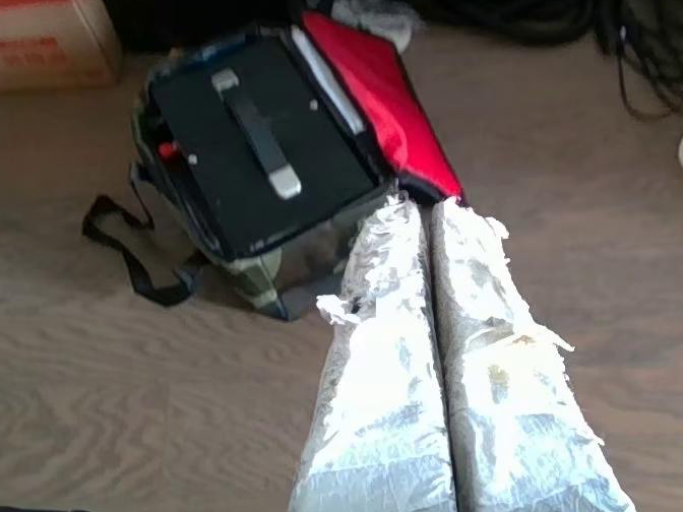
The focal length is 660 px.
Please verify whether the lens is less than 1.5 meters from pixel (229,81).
Yes
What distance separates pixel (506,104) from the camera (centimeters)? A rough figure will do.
Somewhere near 91 centimeters.
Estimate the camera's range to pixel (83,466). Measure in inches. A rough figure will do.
About 28 inches from the camera.
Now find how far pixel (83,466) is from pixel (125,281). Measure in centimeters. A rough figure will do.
I get 22 centimeters.
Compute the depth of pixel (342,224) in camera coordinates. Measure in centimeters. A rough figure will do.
69 centimeters from the camera.
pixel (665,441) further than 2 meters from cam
No
